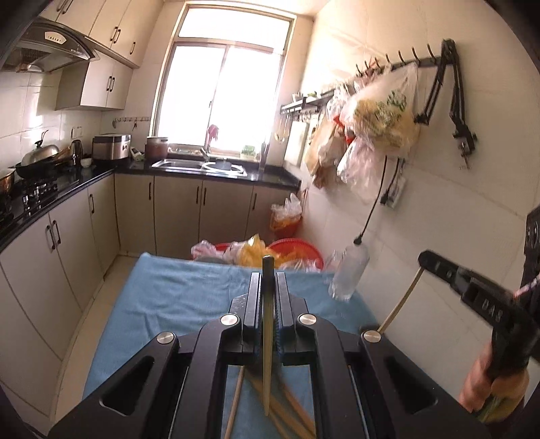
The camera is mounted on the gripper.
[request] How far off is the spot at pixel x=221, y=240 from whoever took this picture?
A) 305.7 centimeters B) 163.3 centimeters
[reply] B
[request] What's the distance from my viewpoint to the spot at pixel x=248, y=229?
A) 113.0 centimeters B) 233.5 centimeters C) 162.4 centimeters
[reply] C
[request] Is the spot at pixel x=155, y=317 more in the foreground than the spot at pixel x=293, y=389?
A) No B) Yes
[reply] A
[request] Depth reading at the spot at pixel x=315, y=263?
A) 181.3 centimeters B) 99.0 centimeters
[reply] B
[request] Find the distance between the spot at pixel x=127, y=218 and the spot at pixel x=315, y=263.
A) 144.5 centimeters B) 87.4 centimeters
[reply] A
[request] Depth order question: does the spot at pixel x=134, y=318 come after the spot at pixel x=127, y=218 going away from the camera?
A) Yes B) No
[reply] B
